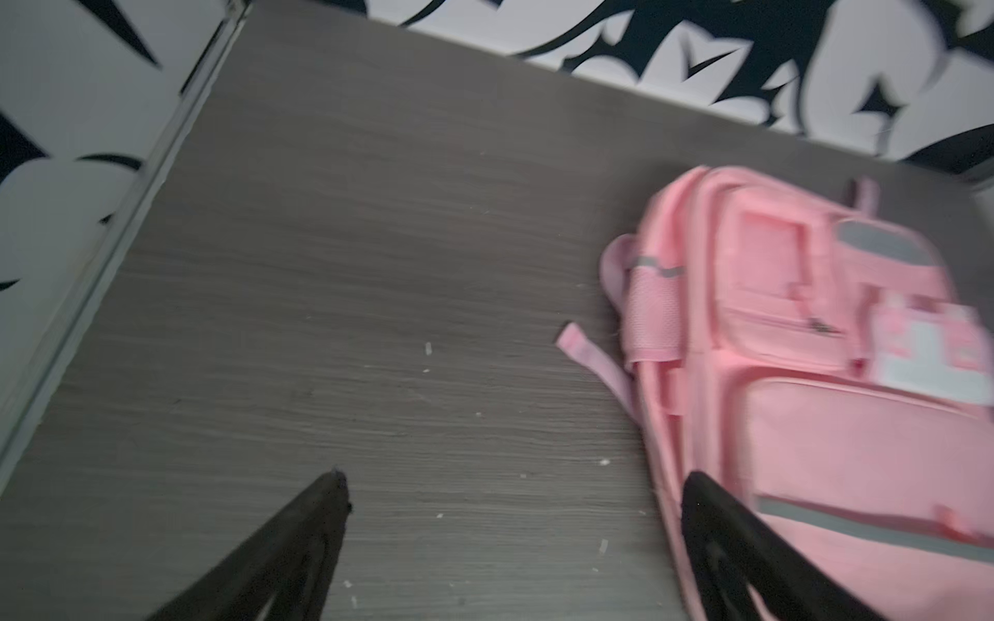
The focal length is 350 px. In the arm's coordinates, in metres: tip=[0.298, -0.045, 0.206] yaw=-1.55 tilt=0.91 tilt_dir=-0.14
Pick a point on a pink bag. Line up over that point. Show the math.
Pink bag: pixel (809, 384)
Where the gripper would land: (453, 477)
Offset right in the image ≈ 0.271 m
Offset up in the image ≈ 0.059 m
Image right, in the arm's axes = (cos(yaw), sin(yaw)) = (cos(-1.55), sin(-1.55)) = (0.021, -1.000)
Image up, in the arm's axes = (-sin(yaw), cos(yaw)) = (1.000, 0.021)
Move = offset right × image right + offset up × image up = 0.271 × (0.021, -1.000) + 0.059 × (1.000, 0.021) = (0.065, -0.270) m
New position = tip + move = (0.298, -0.045) + (0.065, -0.270) = (0.363, -0.315) m
Length of the move = √(0.065² + (-0.270)²) = 0.278 m
Lined up already (within 0.02 m)? 0.278 ≥ 0.02, so no
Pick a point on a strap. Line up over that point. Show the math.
Strap: pixel (574, 343)
Where the gripper would land: (453, 477)
Offset right in the image ≈ 0.108 m
Offset up in the image ≈ 0.106 m
Image right, in the arm's axes = (cos(yaw), sin(yaw)) = (cos(-1.55), sin(-1.55)) = (0.021, -1.000)
Image up, in the arm's axes = (-sin(yaw), cos(yaw)) = (1.000, 0.021)
Move = offset right × image right + offset up × image up = 0.108 × (0.021, -1.000) + 0.106 × (1.000, 0.021) = (0.108, -0.106) m
New position = tip + move = (0.298, -0.045) + (0.108, -0.106) = (0.406, -0.151) m
Length of the move = √(0.108² + (-0.106)²) = 0.151 m
Lined up already (within 0.02 m)? 0.151 ≥ 0.02, so no
